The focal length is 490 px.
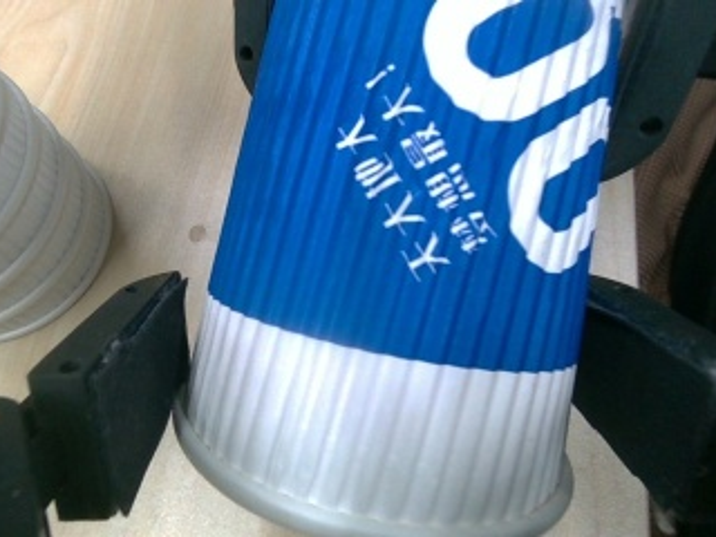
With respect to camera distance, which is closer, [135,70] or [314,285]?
[314,285]

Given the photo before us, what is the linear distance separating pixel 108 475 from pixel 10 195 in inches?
3.60

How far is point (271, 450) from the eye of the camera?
6.0 cm

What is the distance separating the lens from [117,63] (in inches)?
7.71

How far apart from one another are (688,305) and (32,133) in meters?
0.263

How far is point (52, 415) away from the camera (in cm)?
6.1

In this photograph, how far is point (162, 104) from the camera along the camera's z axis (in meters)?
0.189

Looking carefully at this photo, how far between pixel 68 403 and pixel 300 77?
5.3 cm

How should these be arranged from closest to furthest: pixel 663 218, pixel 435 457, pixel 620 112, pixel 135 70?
pixel 435 457 → pixel 620 112 → pixel 135 70 → pixel 663 218

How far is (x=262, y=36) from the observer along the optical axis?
0.304ft

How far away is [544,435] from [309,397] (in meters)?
0.031

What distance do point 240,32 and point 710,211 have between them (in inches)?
9.10

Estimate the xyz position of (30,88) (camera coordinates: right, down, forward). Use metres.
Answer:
(-0.136, -0.075, 0.191)

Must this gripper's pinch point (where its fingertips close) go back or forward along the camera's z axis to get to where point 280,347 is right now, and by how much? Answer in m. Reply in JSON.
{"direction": "back", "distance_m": 0.048}

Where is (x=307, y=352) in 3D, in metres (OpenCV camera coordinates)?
(-0.007, 0.011, 0.061)

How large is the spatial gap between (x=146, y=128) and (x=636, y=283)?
18.7 cm

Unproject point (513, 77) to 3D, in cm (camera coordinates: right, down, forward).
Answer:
(1.7, -2.2, 5.6)

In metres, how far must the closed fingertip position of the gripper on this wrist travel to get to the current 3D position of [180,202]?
0.095

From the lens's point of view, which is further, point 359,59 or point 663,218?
point 663,218

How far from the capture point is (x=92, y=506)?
65 millimetres

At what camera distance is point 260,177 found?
62 mm

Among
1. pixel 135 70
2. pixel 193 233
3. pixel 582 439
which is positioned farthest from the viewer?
pixel 135 70

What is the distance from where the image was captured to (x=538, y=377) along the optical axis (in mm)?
67

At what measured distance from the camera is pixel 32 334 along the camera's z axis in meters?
0.156

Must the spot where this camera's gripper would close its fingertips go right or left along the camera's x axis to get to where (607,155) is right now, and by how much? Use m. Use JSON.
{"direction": "right", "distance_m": 0.040}

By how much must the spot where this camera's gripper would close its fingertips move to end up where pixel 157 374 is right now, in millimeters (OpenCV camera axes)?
(-35, 10, -35)

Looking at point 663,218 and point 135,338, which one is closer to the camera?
point 135,338
